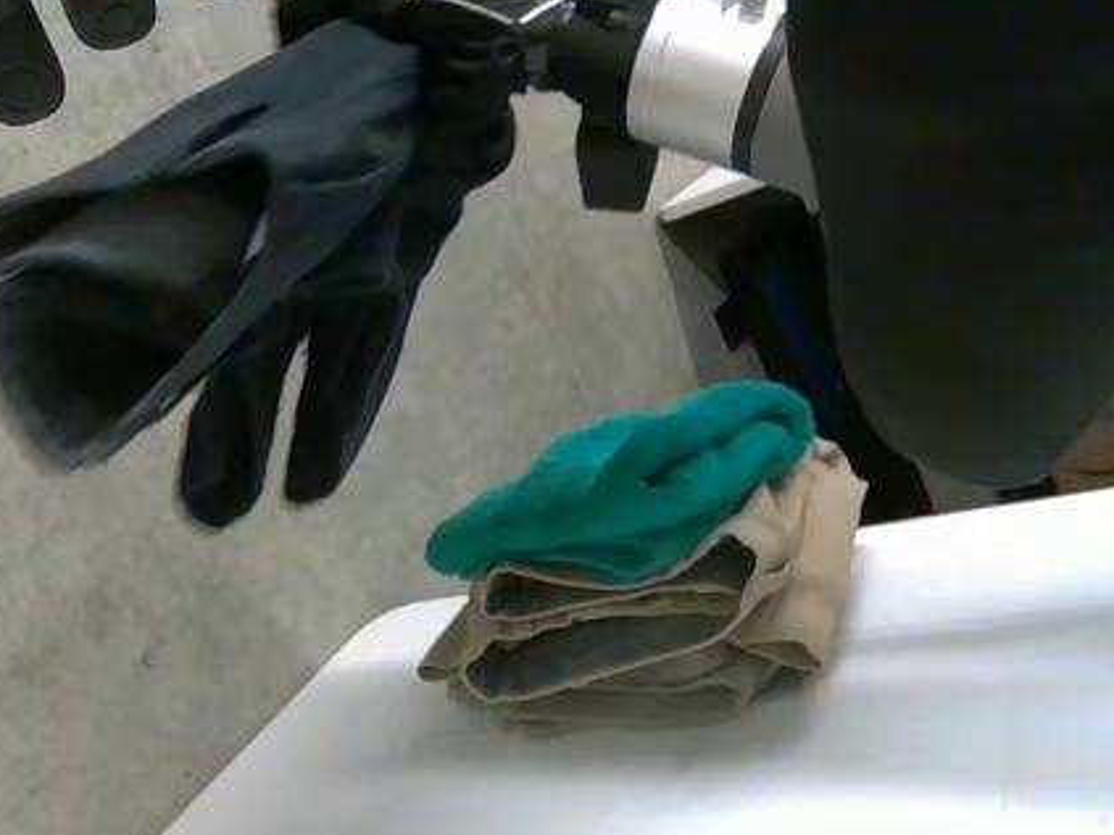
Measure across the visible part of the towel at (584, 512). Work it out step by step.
True size ≈ 24.4 cm
Endpoints: (432, 564), (812, 437)
Size in the image = √((812 - 432)² + (564 - 437)²) = 401 px
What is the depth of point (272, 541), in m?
0.891
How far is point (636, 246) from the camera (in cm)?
165.2
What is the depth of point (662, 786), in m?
0.529
